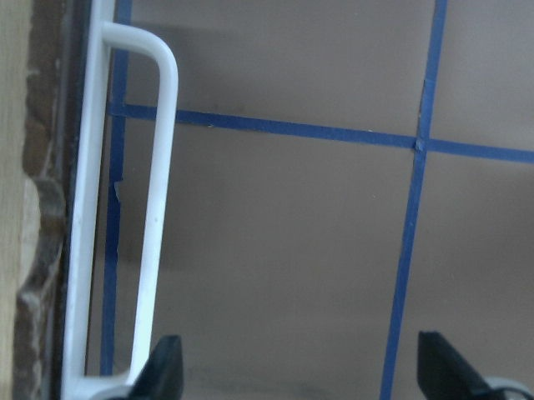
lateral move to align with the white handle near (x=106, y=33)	Left by 7.6 centimeters.
